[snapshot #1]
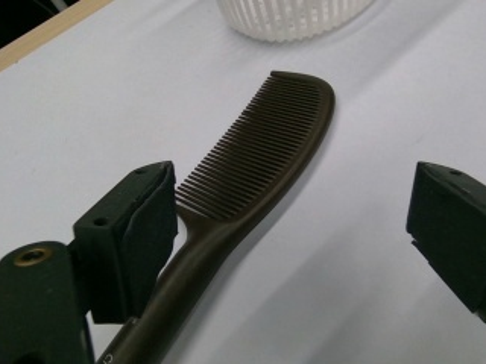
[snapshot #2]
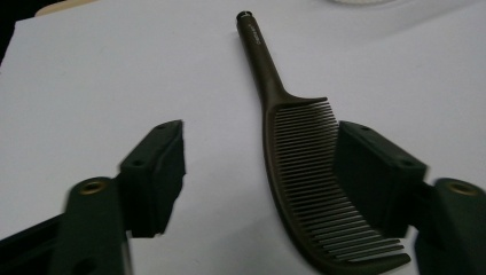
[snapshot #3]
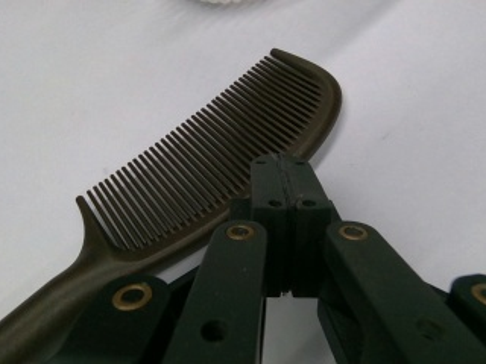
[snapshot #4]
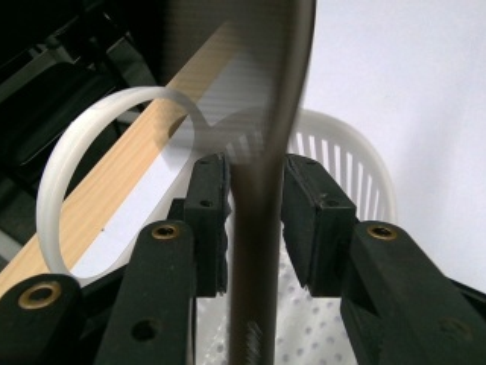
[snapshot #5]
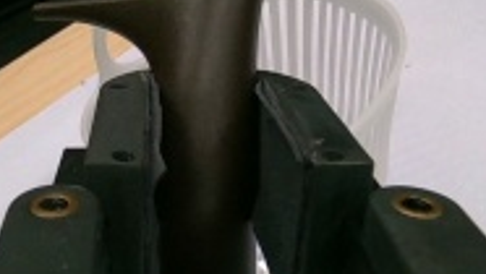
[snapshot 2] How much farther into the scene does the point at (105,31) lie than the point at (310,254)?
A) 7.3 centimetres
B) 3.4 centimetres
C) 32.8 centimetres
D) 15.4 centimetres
D
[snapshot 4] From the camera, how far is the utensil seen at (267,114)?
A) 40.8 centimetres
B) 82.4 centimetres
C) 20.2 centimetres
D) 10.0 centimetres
D
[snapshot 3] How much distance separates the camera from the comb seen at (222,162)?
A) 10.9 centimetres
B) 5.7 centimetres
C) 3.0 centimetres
A
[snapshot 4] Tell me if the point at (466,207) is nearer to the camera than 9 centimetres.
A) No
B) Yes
A
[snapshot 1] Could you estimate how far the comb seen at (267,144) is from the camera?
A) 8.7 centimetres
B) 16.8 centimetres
B
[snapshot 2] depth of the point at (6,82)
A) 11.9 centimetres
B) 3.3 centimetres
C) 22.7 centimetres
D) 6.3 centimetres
C
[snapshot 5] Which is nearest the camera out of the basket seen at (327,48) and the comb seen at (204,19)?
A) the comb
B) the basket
A
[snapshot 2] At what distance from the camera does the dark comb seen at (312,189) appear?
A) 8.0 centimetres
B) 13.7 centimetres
B
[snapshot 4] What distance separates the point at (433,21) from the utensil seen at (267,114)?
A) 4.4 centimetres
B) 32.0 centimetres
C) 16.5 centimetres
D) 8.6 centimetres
B
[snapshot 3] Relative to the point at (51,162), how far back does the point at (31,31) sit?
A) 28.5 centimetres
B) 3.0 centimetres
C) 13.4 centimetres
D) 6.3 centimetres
D
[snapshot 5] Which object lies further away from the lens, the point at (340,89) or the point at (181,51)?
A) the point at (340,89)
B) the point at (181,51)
A
